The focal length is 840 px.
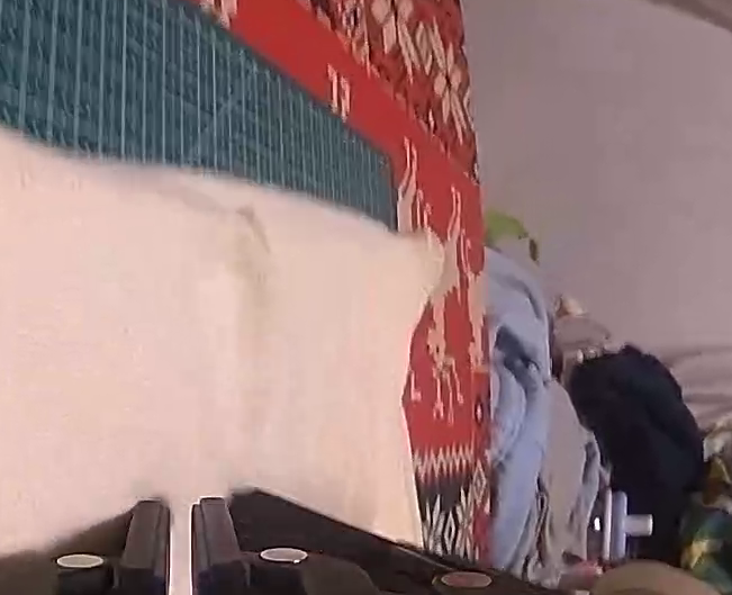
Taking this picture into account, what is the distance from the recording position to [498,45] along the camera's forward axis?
1.555 metres

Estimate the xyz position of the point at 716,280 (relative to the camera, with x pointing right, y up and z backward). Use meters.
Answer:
(0.614, 0.033, -1.364)

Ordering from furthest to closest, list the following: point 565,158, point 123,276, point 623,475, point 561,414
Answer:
1. point 565,158
2. point 623,475
3. point 561,414
4. point 123,276

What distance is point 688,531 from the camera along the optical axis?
1014 mm

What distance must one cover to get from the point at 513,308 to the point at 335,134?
1.353 feet

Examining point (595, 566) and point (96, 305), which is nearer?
point (96, 305)

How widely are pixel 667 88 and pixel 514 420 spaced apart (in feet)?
3.258

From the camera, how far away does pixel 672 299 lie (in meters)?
1.385

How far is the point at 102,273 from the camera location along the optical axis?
0.148 metres

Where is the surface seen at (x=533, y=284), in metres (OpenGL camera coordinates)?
(0.168, 0.014, -0.823)

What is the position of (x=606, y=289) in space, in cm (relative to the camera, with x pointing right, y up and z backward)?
(42.5, 1.6, -142.9)

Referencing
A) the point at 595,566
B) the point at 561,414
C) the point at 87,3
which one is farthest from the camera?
the point at 595,566

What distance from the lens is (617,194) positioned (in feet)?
4.747

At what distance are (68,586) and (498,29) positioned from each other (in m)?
1.596

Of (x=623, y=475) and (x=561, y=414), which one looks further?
(x=623, y=475)

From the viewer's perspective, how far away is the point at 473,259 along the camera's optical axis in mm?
637

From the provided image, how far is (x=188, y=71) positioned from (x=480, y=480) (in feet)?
1.466

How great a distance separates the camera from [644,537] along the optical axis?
3.418 feet

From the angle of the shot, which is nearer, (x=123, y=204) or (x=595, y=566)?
(x=123, y=204)

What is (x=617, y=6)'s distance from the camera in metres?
1.482

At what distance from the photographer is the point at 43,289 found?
133mm

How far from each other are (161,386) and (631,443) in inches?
39.90

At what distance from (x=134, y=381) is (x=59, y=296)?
25 millimetres
